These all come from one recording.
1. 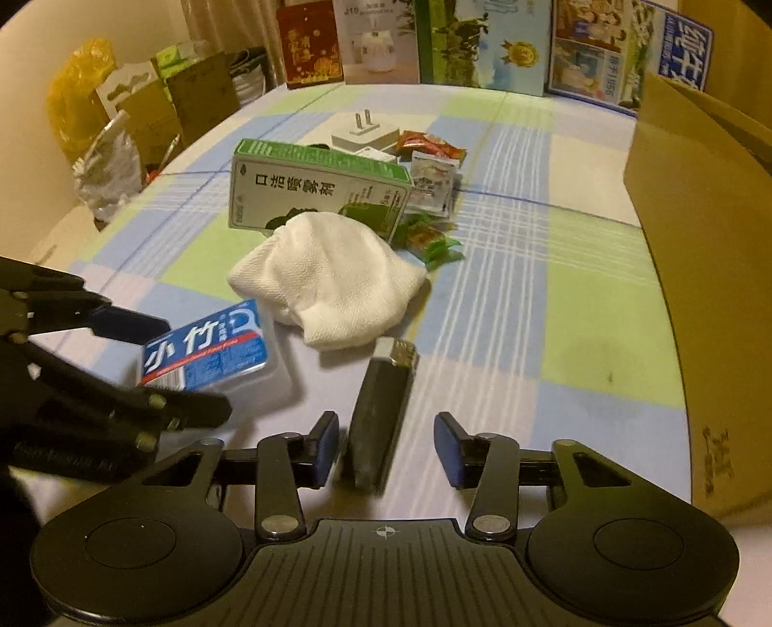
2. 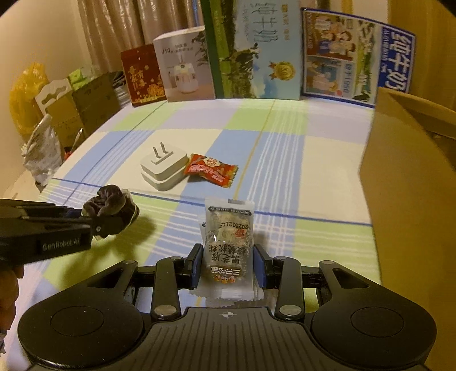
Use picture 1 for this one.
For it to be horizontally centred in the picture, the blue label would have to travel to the right.
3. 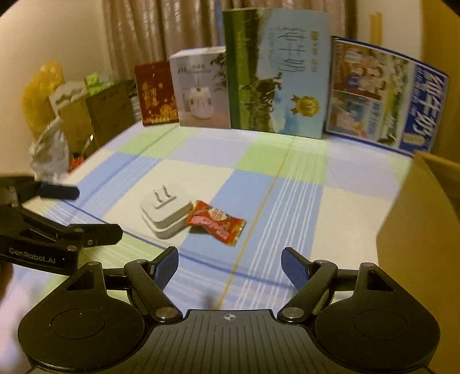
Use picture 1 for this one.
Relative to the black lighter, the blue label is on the left in the image.
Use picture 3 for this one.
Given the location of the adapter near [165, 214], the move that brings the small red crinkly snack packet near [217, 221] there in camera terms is 6.2 centimetres left, 0.8 centimetres up and 0.2 centimetres back.
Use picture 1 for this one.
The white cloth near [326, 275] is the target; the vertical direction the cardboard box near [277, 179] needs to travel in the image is down.
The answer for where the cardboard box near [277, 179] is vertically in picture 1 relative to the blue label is up.
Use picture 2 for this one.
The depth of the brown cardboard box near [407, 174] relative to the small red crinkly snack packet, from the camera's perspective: closer.
